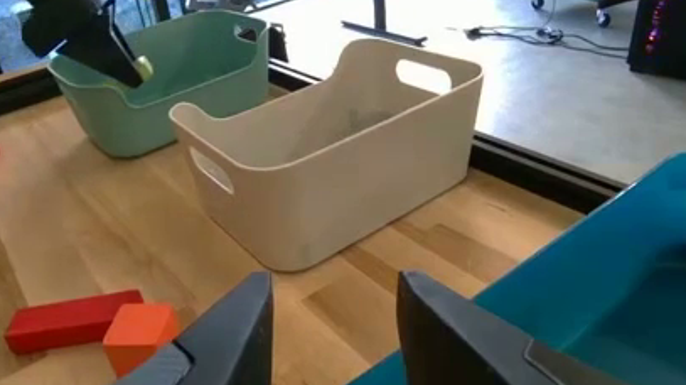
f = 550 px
Question: Direction to move the blue bin seen at (666, 292) so it's aligned with the gripper (right/left, image frame)?
Answer: left

Question: Hey, if I nudge the gripper 36cm forward, are the fingertips going to end up past the blue bin seen at (666, 292)?
Answer: yep

Question: Find the blue bin seen at (666, 292) in the image. Is the orange block seen at (145, 326) to the right or left of it?
Answer: left

Question: Looking through the camera, how would the red block seen at (69, 323) have to move, left/right, up/down and forward/back, to end up at the blue bin seen at (666, 292)? [centimetres]
Answer: right: 33cm, then up: 2cm, then back: 3cm

Question: Say the robot moves its gripper 30cm forward in the direction it's pointing. Would the fingertips end up short of where they'd be level with the orange block seen at (145, 326)?
Answer: nope

